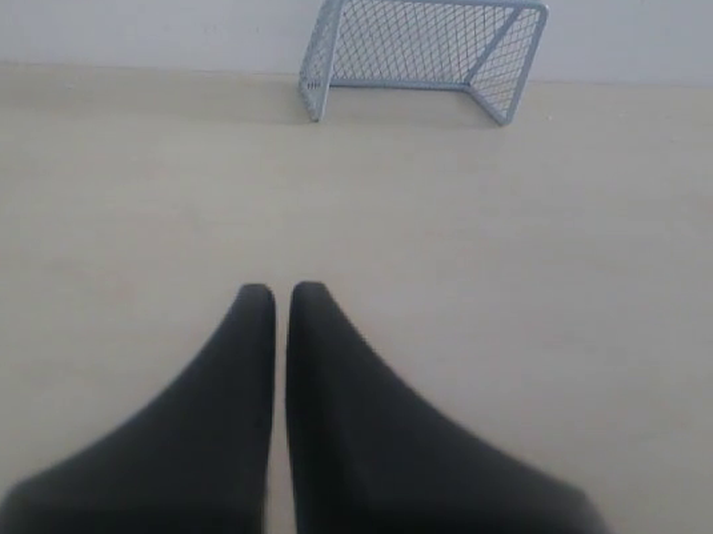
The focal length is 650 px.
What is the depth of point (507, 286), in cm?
43.5
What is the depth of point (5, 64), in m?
0.637
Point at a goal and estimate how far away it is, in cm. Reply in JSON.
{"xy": [421, 48], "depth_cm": 68.8}
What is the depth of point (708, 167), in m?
0.629
